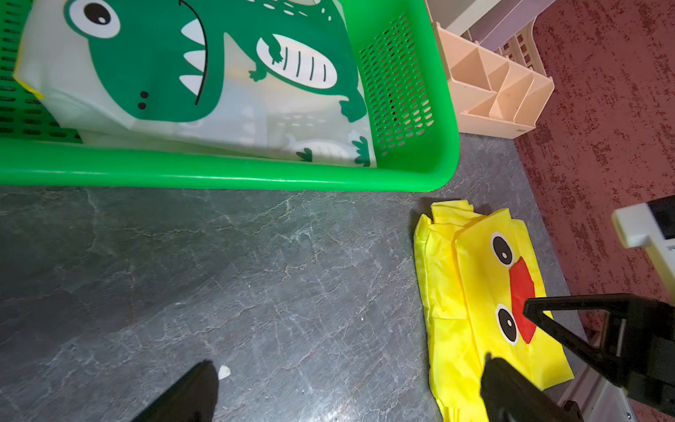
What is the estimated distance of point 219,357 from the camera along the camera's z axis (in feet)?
0.668

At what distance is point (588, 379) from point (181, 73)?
0.693 m

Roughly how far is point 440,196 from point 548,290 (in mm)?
279

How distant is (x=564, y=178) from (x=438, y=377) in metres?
0.502

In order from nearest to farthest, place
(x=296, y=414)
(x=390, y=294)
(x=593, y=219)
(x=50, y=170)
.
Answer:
(x=50, y=170), (x=296, y=414), (x=390, y=294), (x=593, y=219)

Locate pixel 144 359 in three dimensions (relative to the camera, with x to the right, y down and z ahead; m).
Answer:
(-0.124, 0.090, 0.183)

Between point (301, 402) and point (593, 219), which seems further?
point (593, 219)

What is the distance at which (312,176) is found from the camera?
0.166m

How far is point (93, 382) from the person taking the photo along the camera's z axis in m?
0.169

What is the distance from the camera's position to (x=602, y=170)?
496mm

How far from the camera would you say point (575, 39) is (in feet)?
1.657

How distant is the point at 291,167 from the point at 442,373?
0.259 metres

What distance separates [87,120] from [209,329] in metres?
0.146

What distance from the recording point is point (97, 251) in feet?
0.612

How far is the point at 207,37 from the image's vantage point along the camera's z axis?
200 mm

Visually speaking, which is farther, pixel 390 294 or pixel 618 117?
pixel 618 117

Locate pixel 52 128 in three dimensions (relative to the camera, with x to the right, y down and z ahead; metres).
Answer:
(-0.182, -0.049, 0.187)

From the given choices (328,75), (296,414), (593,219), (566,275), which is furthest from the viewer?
(566,275)

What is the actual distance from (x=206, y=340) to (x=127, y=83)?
6.46 inches

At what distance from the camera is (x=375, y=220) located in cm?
31.4

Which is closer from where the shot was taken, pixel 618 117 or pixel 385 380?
pixel 385 380

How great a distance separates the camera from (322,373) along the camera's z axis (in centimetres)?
23.6

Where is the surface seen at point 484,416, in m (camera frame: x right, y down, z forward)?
(0.158, 0.206, 0.286)
